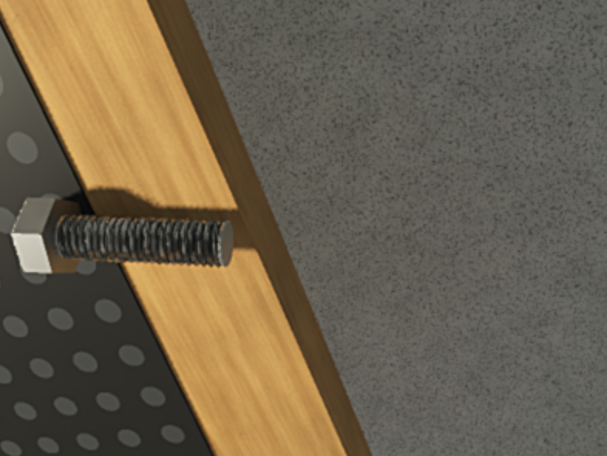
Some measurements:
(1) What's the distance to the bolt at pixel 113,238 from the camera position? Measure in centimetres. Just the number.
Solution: 17.5
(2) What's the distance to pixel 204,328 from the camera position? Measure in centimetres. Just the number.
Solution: 21.3
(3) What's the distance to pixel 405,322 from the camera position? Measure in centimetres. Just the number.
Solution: 103.1
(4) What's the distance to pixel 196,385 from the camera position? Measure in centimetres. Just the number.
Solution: 22.8
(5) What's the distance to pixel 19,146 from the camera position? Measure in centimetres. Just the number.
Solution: 18.6
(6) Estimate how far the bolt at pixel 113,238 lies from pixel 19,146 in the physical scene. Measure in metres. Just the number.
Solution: 0.049
